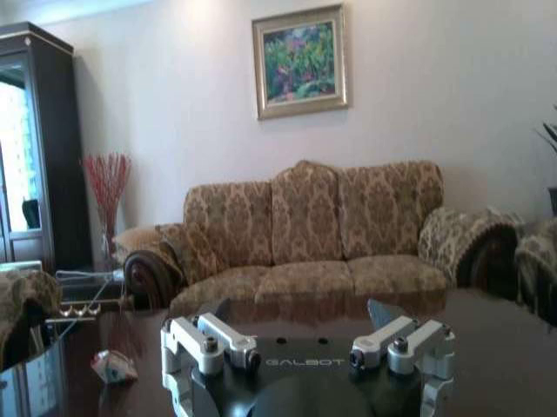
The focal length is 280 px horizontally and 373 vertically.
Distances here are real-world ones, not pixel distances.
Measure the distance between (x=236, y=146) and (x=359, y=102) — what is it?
1.120 m

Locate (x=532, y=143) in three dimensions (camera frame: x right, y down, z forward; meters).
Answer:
(1.978, -0.410, 2.221)

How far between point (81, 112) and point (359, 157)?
2.686 metres

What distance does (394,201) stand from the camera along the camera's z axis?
2068mm

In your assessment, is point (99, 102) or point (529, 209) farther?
point (99, 102)

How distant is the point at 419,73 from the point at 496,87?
599 millimetres

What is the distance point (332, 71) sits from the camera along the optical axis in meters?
2.419

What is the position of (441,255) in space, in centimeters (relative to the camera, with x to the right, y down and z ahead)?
(92.0, 18.6, 162.1)

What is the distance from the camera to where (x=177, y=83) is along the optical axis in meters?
2.611

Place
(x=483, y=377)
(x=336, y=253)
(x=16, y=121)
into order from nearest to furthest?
(x=483, y=377)
(x=336, y=253)
(x=16, y=121)

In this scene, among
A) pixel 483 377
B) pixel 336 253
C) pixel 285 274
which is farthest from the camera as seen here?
pixel 336 253

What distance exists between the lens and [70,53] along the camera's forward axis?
105.39 inches

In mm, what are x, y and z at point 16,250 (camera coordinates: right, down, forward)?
(-2339, 250, 2460)

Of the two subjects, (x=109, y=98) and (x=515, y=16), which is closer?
(x=515, y=16)

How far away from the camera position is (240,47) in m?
2.514

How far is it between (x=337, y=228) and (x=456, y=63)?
141.7cm

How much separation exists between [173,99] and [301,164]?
1.292 m

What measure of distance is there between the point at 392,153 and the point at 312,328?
1.792m

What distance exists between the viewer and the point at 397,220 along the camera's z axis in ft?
6.730

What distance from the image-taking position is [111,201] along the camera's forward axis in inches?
102.22

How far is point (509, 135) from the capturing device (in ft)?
7.361

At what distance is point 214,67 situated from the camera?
8.388 ft

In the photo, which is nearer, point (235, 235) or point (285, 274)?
point (285, 274)
